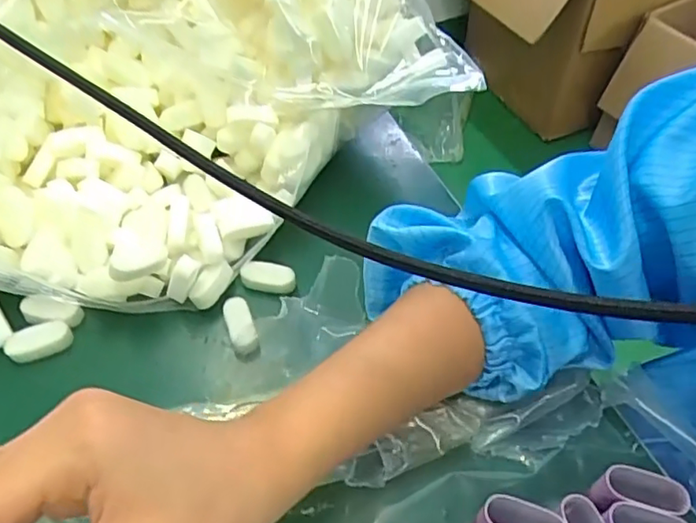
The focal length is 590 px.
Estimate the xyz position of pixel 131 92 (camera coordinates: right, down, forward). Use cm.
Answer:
(-14.7, -11.4, 40.1)

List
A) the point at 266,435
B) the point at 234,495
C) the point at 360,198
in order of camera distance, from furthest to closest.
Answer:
the point at 360,198, the point at 266,435, the point at 234,495

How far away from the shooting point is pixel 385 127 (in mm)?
469

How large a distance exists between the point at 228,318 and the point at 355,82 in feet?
0.56

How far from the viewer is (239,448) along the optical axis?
222mm

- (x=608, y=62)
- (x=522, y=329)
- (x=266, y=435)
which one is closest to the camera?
(x=266, y=435)

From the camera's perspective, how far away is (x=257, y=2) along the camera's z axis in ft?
1.33

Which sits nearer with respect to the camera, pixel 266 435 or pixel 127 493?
pixel 127 493

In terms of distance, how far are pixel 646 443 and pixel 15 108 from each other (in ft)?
1.34

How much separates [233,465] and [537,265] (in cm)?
17.0

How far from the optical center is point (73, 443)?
18.5 cm

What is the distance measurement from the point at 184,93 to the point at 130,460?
27.5 cm

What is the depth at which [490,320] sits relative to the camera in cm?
28.1

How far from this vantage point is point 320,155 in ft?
1.30

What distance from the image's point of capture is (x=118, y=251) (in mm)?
354

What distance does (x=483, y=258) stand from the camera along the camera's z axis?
279 millimetres

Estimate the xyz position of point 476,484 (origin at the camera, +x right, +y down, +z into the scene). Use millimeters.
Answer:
(64, 111, 294)

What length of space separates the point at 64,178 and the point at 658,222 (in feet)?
1.12

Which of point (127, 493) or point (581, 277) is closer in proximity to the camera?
point (127, 493)

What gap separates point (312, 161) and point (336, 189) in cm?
8.7

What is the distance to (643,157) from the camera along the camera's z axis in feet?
0.92

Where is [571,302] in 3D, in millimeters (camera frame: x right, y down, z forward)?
(65, 12, 174)

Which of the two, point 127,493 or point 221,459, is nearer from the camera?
point 127,493
